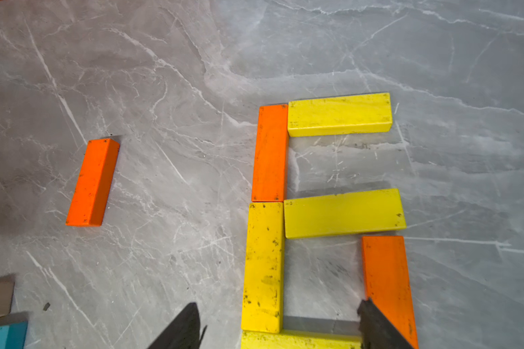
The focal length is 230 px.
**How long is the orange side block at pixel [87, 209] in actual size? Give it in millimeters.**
89 millimeters

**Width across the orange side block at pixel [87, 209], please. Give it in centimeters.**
3.3 centimeters

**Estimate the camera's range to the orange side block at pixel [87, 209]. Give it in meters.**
0.227 meters

